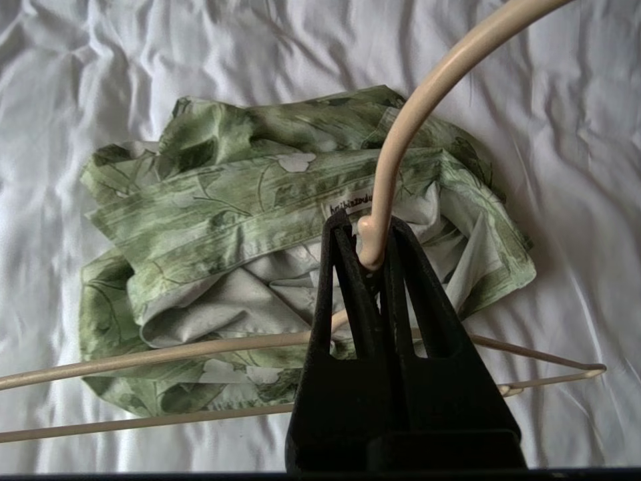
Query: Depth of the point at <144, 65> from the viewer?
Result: approximately 398 mm
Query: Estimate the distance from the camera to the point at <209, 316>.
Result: approximately 347 mm
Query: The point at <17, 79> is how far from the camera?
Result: approximately 386 mm
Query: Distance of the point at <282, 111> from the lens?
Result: approximately 354 mm
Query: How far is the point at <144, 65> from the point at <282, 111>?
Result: approximately 147 mm
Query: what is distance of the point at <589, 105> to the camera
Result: approximately 428 mm
